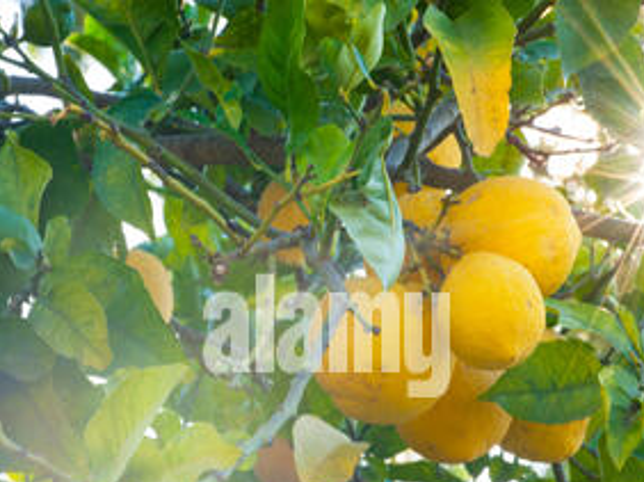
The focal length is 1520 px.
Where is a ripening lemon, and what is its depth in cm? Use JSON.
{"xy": [382, 355], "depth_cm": 82.1}
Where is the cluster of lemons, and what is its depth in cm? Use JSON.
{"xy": [483, 318], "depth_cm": 80.1}
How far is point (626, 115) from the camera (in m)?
0.864
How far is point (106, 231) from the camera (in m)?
0.982
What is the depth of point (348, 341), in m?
0.824
